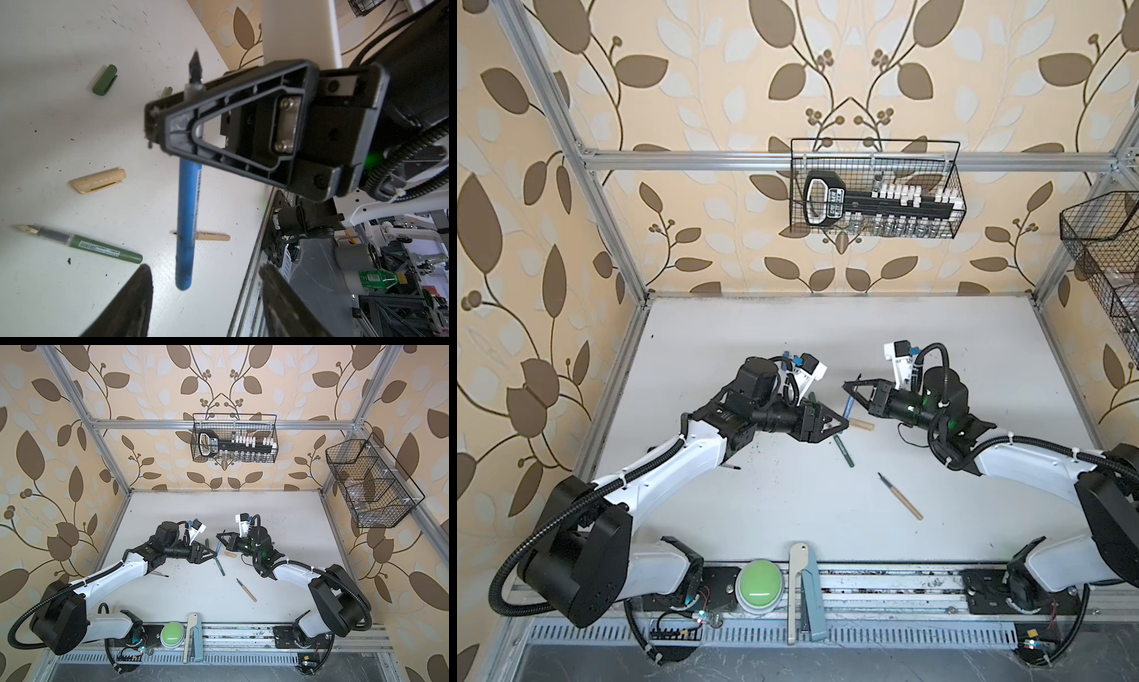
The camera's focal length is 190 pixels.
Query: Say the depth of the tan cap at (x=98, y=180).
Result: Roughly 21.3 centimeters.
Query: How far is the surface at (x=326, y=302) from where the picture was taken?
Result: Its depth is about 55.6 centimeters.
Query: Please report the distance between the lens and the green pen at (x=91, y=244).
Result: The green pen at (x=91, y=244) sits about 18.9 centimeters away.
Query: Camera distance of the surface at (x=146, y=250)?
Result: Somewhere near 23.9 centimeters.
